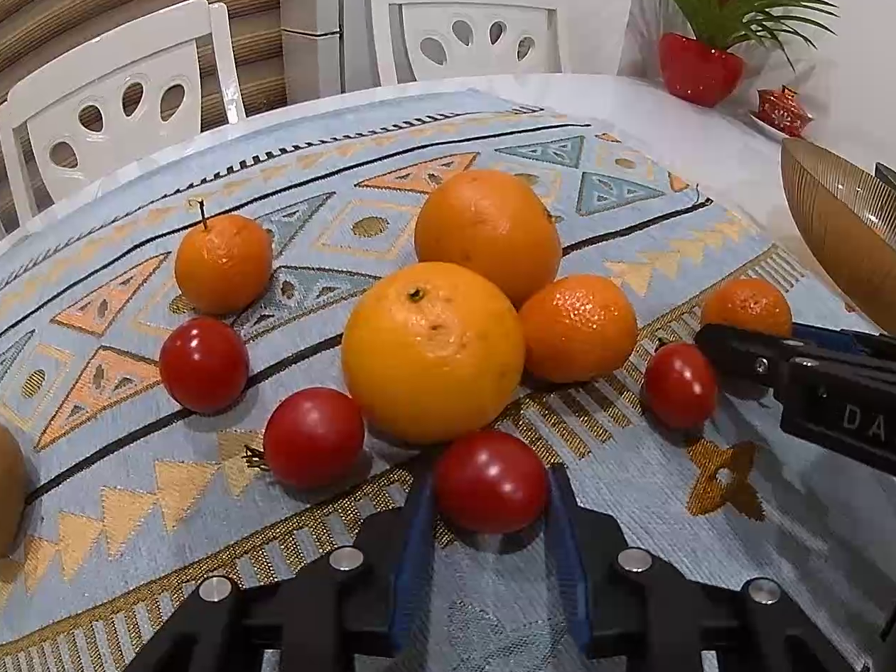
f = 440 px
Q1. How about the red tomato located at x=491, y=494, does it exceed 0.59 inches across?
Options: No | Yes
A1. Yes

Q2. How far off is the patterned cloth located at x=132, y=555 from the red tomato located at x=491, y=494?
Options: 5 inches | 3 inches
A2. 5 inches

